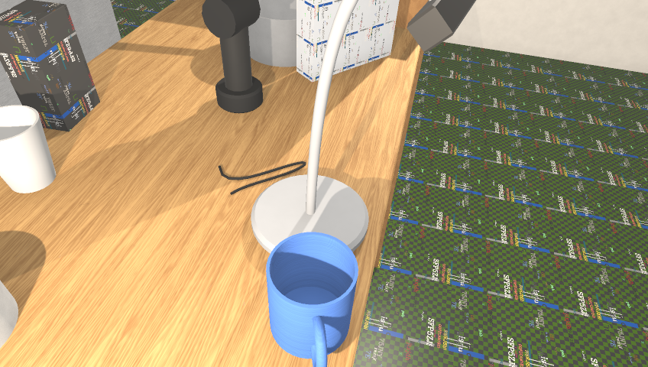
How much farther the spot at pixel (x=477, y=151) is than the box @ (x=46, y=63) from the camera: 159.7 cm.
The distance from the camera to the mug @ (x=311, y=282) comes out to 48.7 cm.
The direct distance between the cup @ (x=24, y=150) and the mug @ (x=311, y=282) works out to 39.1 cm.
